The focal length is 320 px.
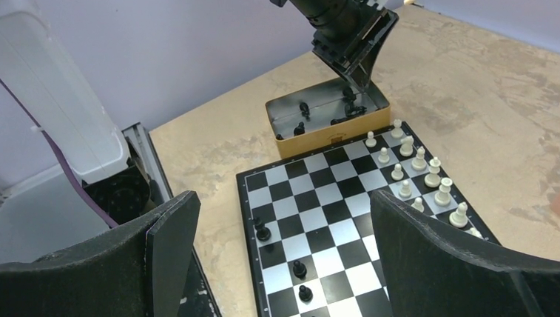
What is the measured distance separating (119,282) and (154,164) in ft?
1.801

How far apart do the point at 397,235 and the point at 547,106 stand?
53.7 cm

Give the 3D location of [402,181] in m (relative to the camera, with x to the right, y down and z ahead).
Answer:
(0.167, 0.031, 0.433)

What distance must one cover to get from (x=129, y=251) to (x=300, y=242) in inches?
13.24

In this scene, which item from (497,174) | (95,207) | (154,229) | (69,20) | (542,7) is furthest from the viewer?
(542,7)

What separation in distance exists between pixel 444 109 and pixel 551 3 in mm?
285

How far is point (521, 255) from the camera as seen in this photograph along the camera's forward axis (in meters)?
0.073

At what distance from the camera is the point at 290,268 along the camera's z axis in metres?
0.385

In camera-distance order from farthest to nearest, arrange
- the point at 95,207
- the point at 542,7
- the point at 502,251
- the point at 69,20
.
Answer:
1. the point at 542,7
2. the point at 69,20
3. the point at 95,207
4. the point at 502,251

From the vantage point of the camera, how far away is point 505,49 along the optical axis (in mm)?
598

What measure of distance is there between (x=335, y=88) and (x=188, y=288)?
15.96 inches

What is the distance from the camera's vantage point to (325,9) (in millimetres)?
372

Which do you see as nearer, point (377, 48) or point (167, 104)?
point (377, 48)

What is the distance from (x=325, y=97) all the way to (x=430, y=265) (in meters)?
0.527

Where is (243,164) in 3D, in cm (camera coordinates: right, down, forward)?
(-6.2, 1.0, 54.7)

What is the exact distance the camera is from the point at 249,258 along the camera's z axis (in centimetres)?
40.7

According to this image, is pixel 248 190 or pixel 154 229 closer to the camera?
pixel 154 229

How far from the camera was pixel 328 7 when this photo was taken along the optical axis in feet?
1.215

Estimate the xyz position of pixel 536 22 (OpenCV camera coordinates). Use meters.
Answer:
(0.482, -0.255, 0.590)

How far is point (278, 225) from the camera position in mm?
429

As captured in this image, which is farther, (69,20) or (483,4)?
(483,4)

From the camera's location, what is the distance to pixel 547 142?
440 mm

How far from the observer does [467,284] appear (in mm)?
68
